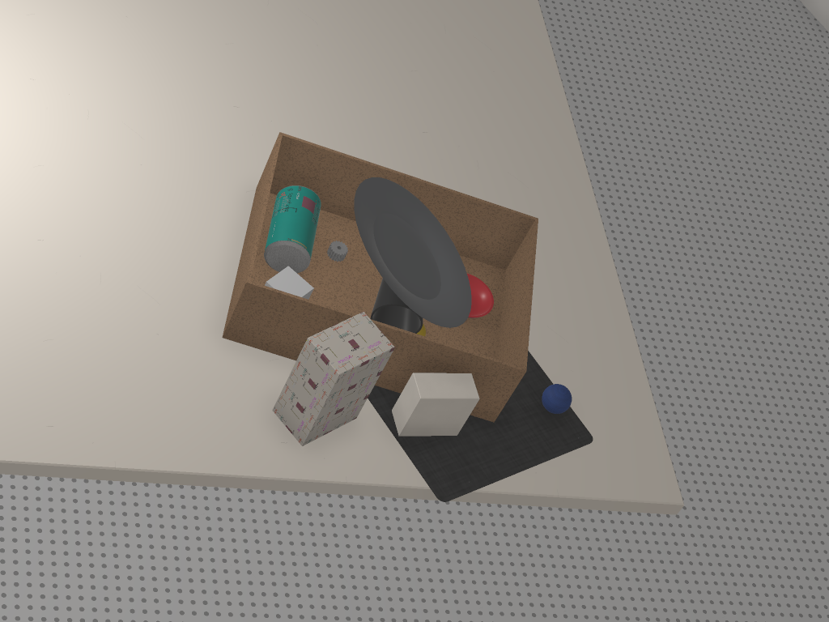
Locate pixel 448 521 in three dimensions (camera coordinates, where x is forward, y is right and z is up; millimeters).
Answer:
(3460, 61, -383)

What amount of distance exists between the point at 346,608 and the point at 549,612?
15.20 inches

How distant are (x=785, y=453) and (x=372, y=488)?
61.38 inches

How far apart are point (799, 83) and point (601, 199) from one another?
82.2 cm

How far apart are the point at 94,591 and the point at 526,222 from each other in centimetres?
96.1

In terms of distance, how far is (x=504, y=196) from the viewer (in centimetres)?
298.3

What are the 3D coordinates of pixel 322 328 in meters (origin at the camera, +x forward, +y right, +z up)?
(2.568, -0.124, -0.023)

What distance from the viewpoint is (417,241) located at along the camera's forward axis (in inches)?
106.75

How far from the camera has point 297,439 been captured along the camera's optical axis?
2.53 m

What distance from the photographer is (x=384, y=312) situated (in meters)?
2.68

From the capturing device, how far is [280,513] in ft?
10.97

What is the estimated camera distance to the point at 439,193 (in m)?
2.77

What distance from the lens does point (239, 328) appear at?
2.58m

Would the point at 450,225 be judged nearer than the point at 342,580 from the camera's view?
Yes

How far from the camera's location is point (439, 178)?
295.7 cm

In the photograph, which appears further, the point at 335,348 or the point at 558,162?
the point at 558,162

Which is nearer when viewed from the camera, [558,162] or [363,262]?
[363,262]
